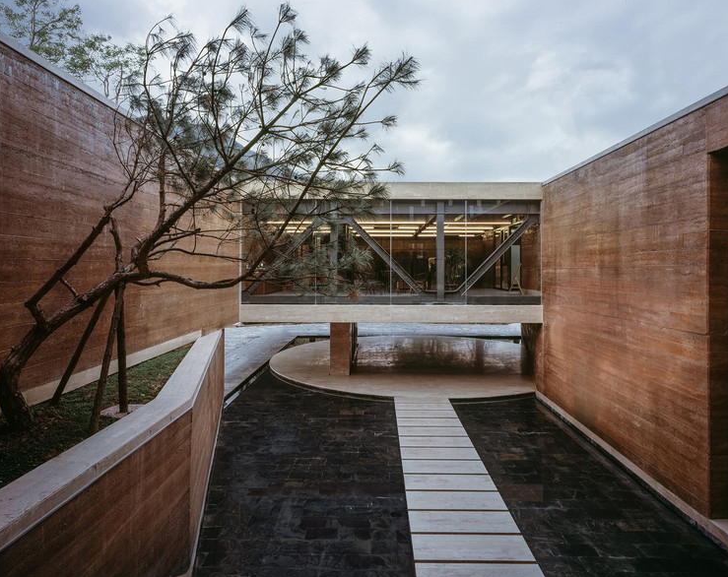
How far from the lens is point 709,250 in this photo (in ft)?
15.1

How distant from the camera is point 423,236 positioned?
33.1ft

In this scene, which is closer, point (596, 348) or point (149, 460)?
point (149, 460)

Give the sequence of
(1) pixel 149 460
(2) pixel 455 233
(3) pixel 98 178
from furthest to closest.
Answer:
(2) pixel 455 233
(3) pixel 98 178
(1) pixel 149 460

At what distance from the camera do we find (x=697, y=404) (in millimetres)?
4732

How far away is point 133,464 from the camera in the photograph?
324 cm

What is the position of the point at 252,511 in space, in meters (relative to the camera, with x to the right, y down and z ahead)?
(-1.46, 2.92, 4.96)

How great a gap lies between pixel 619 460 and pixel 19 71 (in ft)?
32.5

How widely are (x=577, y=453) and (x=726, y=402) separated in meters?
2.67

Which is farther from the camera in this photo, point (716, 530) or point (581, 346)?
point (581, 346)

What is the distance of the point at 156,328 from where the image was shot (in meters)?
7.54

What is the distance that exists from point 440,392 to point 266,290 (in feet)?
17.2

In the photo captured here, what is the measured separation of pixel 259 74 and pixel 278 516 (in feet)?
17.0

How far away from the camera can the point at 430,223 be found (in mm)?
10031

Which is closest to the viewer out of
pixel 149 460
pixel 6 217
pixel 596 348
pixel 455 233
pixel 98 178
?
pixel 149 460

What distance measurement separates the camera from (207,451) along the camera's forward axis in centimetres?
569

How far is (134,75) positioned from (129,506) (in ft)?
14.4

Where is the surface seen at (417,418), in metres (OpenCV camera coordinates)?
(1.13, 2.78, 8.06)

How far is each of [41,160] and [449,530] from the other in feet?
22.4

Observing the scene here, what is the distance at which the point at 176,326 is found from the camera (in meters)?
8.29

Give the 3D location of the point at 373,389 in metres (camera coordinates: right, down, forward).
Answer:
(0.26, 2.63, 9.86)

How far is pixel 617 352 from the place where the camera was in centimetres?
642
